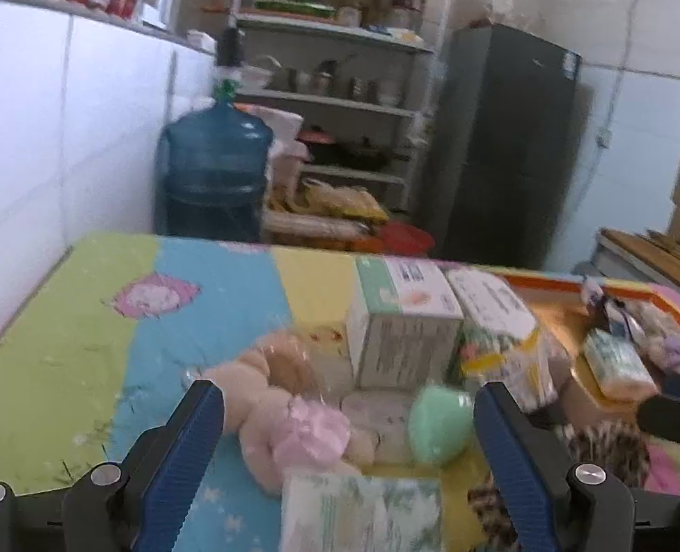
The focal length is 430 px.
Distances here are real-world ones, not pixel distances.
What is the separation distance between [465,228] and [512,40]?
3.261 ft

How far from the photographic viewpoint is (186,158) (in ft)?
3.087

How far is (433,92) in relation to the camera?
227.0 cm

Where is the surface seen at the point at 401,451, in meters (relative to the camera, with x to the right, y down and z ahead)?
(0.037, 0.109, 0.248)

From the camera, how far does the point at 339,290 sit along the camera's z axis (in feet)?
1.418

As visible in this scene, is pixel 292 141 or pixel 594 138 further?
pixel 594 138

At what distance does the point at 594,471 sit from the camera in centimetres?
7.1

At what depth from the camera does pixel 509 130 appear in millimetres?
1934

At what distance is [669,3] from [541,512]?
2421 millimetres

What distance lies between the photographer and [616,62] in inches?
68.13

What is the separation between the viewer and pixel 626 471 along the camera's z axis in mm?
170

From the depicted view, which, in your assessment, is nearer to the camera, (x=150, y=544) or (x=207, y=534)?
(x=150, y=544)

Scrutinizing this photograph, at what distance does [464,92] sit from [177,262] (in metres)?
1.976

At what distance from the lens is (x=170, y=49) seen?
83.6 centimetres

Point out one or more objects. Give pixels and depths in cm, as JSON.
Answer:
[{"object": "white-green tissue pack", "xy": [361, 532], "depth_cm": 16.7}, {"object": "patterned tablecloth", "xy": [83, 354], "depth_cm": 27.4}, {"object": "pink dress", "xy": [320, 433], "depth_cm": 21.7}]

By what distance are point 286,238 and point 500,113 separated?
1388 mm

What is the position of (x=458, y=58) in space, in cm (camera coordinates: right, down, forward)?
(63.5, -118.4, 205.7)

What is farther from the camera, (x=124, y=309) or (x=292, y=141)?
(x=292, y=141)
